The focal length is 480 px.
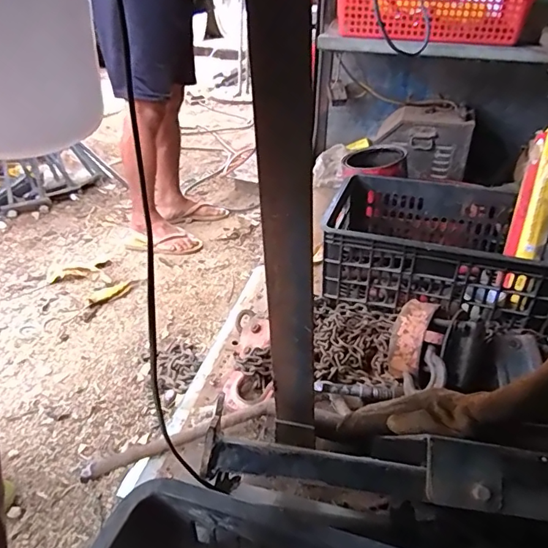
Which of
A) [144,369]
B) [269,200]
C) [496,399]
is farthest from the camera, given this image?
[144,369]

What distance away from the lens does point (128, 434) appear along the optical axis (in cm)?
93.8

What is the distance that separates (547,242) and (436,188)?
0.250 metres

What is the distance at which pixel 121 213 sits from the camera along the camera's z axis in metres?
1.815

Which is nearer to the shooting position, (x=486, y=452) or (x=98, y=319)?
(x=486, y=452)

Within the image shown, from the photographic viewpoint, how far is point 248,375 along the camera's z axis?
0.844m

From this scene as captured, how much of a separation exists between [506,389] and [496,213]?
2.099 ft

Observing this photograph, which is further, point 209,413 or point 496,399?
point 209,413

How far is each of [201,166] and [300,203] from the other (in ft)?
6.391

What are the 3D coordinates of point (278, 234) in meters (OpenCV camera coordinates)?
(0.004, -0.038, 0.463)

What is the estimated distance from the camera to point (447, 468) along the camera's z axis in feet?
1.427

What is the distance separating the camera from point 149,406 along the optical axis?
1001mm

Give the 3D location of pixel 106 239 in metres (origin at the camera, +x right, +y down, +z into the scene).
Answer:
(-0.570, -0.117, 1.635)

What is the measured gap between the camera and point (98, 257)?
1.527 metres

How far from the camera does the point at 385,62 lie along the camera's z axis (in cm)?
142.4

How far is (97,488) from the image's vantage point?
2.755 ft

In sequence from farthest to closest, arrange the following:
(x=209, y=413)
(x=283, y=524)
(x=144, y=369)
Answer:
(x=144, y=369) → (x=209, y=413) → (x=283, y=524)

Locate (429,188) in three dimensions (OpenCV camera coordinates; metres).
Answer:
(0.346, -0.189, 1.059)

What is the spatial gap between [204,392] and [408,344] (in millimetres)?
375

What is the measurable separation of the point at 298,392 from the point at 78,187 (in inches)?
68.46

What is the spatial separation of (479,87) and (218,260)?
0.926 metres

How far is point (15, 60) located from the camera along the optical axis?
273 mm

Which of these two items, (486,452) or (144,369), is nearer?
(486,452)
